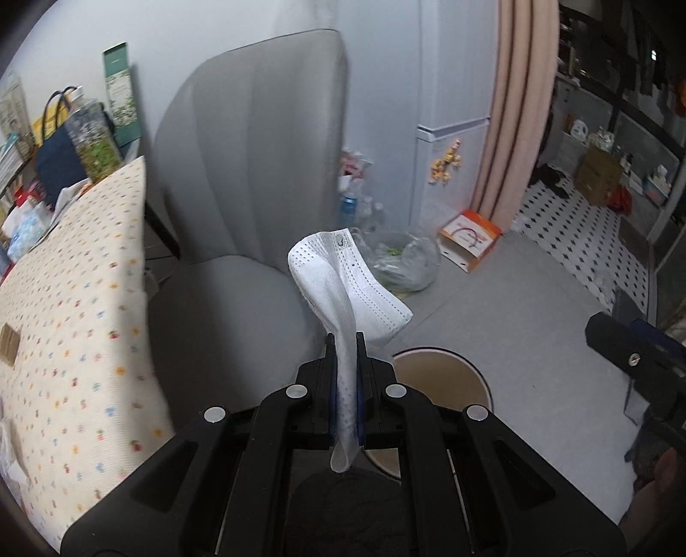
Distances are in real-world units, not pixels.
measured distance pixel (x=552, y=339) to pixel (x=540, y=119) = 89 cm
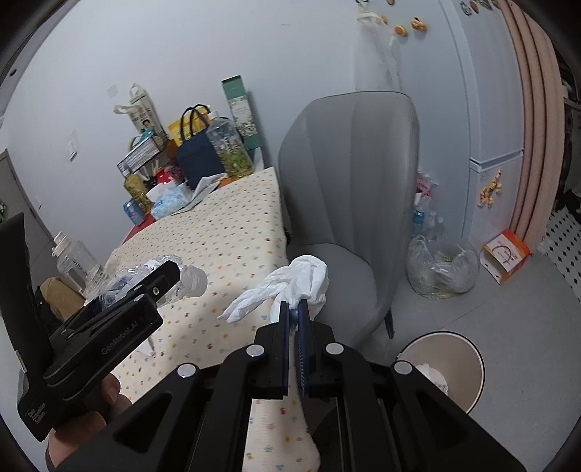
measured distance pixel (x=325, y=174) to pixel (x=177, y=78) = 86 cm
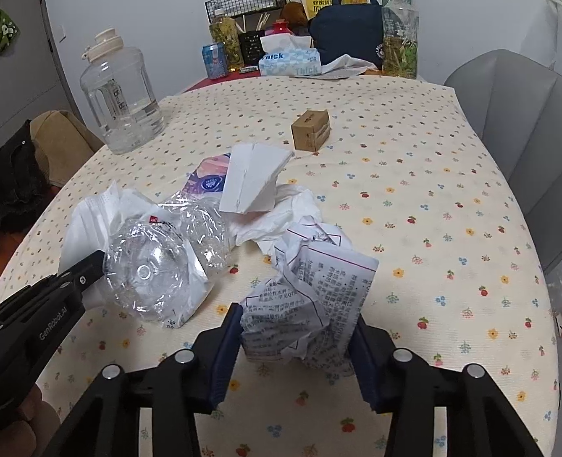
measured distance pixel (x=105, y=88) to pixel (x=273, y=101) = 29 cm
